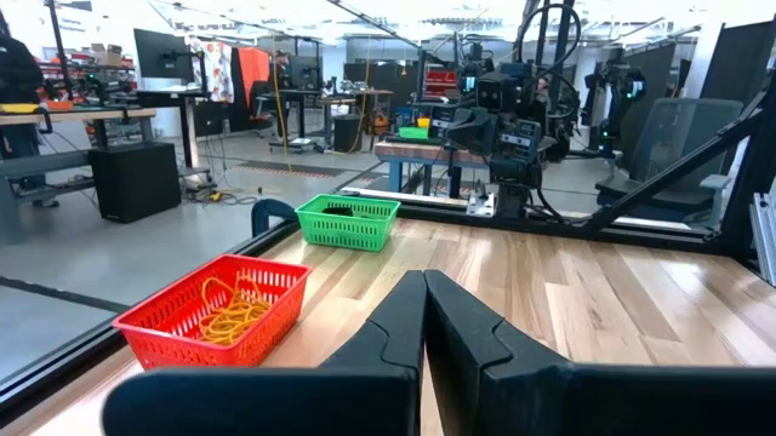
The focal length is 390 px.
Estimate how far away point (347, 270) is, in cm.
55.5
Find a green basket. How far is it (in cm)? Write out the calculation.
Location: (359, 231)
Edge pixels: (299, 216), (392, 227)
Span in the image = sqrt((392 - 299)**2 + (227 - 216)**2) = 94 px
Actual span ~ 14.7 cm
Distance = focal length * actual span / span in the image = 390 * 14.7 / 94 = 61.0 cm
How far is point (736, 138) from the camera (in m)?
0.601
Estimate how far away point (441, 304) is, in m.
0.083
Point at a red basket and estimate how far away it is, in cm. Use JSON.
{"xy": [167, 350], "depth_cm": 31.1}
